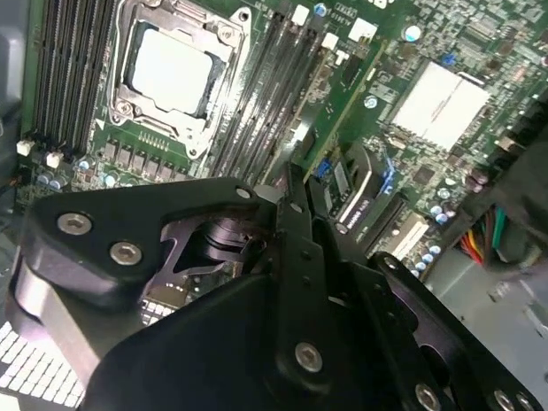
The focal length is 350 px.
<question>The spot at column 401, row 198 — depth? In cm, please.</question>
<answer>25.0 cm</answer>
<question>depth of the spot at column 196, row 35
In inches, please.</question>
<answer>8.0 in</answer>
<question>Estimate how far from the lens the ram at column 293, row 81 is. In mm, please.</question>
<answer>218 mm</answer>
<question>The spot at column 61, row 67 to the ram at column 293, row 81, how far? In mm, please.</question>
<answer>148 mm</answer>
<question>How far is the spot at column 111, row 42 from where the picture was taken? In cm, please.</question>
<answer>21.0 cm</answer>
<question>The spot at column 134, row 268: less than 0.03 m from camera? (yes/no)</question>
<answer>no</answer>
